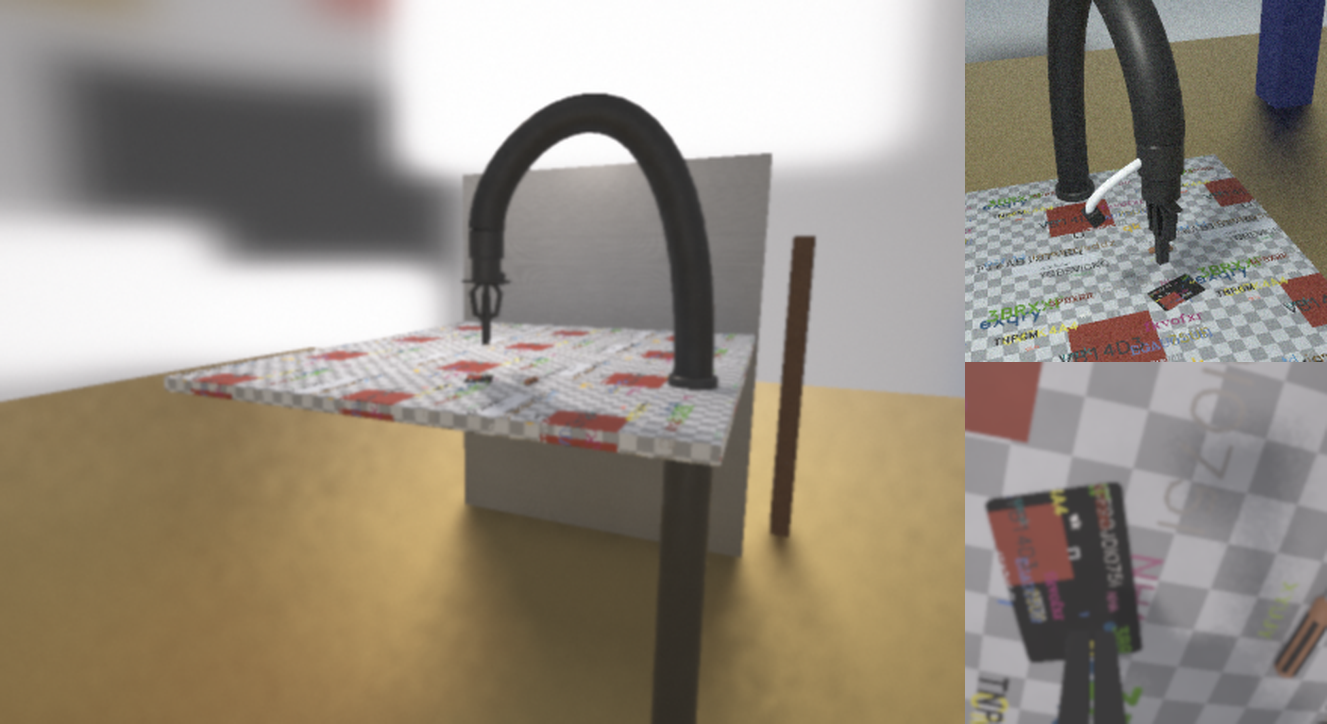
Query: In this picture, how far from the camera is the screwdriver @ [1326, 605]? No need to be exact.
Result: ~22 centimetres.
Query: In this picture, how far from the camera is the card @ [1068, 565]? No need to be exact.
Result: ~21 centimetres.
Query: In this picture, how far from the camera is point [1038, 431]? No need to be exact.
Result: ~18 centimetres.
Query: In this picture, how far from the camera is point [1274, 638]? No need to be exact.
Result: ~24 centimetres.
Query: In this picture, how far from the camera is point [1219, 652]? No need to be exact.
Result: ~24 centimetres.
